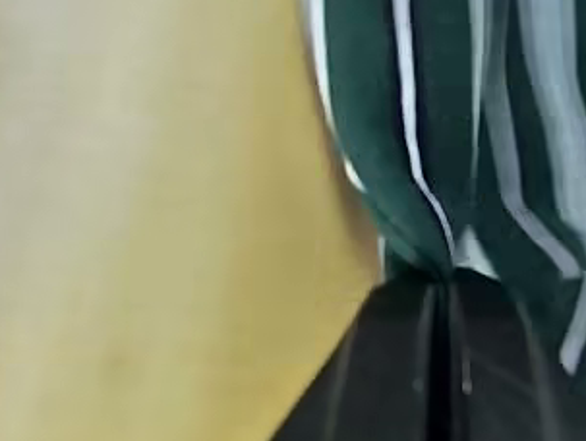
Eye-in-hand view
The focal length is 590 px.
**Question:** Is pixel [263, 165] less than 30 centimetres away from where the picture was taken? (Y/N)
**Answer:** Y

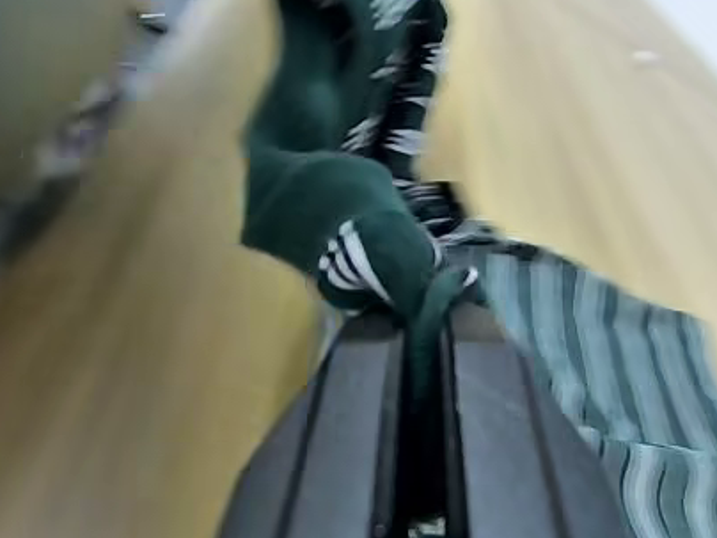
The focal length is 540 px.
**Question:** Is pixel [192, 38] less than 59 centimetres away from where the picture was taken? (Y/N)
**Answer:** Y

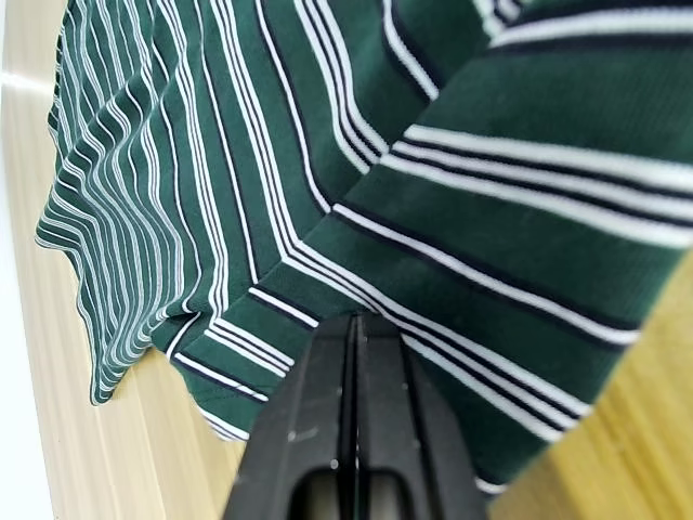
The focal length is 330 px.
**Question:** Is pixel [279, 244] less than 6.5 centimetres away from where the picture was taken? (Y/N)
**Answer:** N

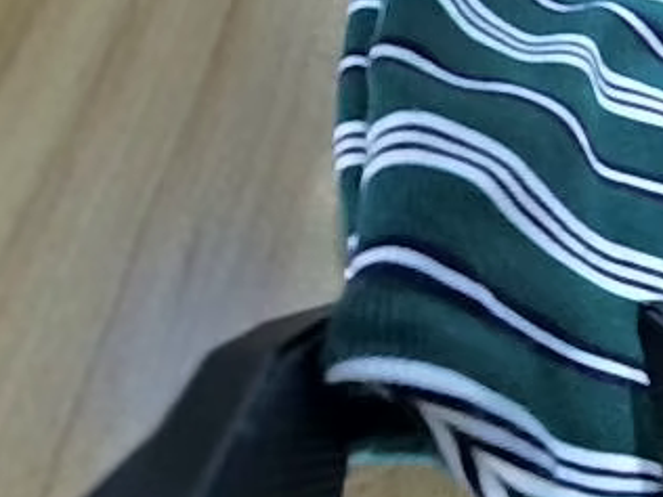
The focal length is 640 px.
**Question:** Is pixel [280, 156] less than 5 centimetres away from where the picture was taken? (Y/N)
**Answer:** N

